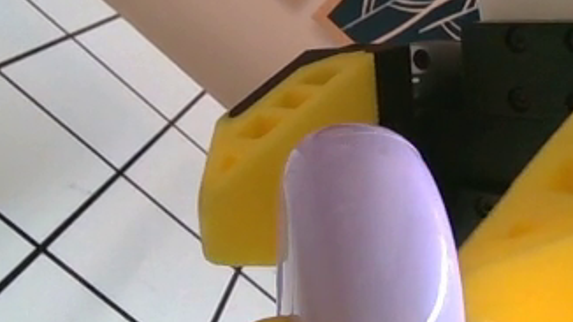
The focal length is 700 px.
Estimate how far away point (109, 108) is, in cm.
49.2
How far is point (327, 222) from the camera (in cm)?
8.2
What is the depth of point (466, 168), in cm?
19.1
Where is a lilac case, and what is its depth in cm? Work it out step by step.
Position in the image: (375, 291)
Opposite edges: (290, 321), (462, 296)
Span in the image = √((462 - 290)² + (321 - 296)²) = 174 px
True span ≈ 2.0 cm
Depth = focal length × true span / span in the image = 700 × 2.0 / 174 = 8.0 cm
